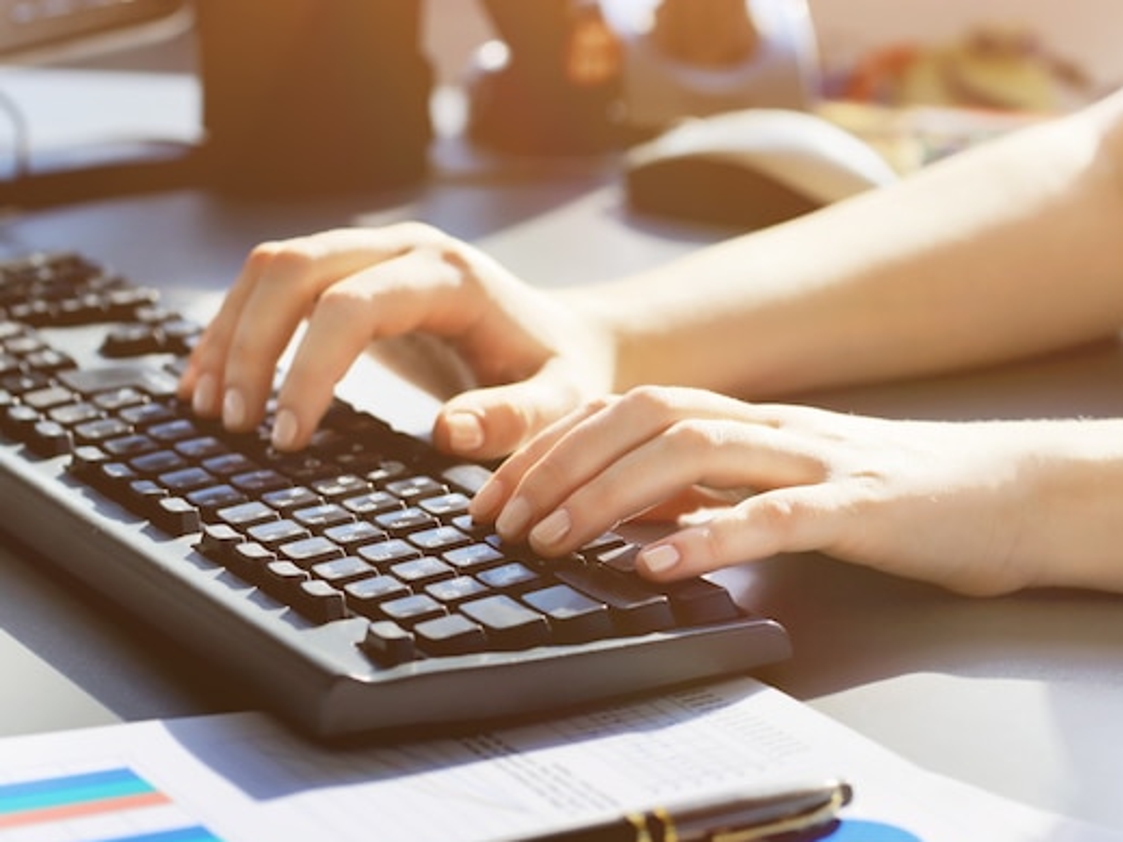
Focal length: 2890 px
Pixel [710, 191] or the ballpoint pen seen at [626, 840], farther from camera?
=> Pixel [710, 191]
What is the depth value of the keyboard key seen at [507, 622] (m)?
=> 0.739 metres
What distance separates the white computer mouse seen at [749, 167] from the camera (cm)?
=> 130.2 centimetres
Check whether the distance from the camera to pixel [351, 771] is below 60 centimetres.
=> No
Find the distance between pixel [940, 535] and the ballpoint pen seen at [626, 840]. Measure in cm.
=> 19.9 centimetres
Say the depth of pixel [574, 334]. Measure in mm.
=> 1003 millimetres
